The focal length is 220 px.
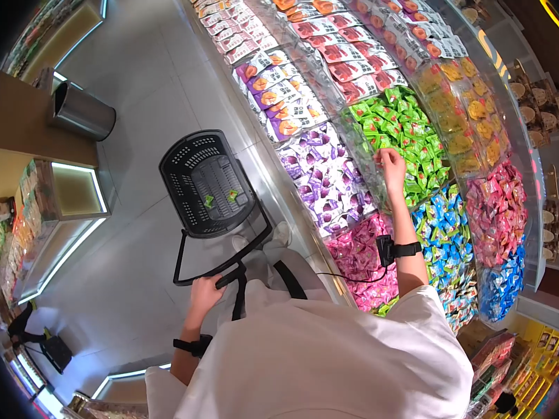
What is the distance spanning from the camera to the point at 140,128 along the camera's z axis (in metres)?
1.239

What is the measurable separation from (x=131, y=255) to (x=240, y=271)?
122.6 centimetres

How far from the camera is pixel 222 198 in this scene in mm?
1309

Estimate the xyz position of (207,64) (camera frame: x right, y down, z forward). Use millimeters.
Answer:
(-561, -1088, 1288)

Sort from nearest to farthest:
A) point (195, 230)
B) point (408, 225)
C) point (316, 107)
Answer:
point (408, 225)
point (316, 107)
point (195, 230)

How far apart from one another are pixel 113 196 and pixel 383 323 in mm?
1750

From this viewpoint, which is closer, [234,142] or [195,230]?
[195,230]

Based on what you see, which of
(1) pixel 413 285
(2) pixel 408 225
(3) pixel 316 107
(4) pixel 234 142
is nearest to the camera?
(1) pixel 413 285

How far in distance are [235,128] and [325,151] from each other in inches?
32.95

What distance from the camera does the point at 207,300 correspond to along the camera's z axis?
17.97 inches

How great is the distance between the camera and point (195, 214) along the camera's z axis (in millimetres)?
1083

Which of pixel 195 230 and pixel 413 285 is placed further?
pixel 195 230

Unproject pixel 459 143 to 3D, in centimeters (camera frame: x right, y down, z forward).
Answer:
(51.9, -19.6, 43.9)

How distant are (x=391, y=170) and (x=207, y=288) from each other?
493 millimetres

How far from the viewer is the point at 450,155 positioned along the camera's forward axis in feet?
1.661

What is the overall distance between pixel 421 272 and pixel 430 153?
40.8 cm

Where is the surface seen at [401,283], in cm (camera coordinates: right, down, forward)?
(24.2, 14.9, 36.1)

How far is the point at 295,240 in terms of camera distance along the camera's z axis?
1.373 metres

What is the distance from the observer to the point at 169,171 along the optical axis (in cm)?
96.1

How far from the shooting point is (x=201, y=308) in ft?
1.442

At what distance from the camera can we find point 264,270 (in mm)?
1104

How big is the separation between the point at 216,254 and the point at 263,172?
1.978 ft

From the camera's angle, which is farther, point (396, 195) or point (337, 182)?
point (337, 182)
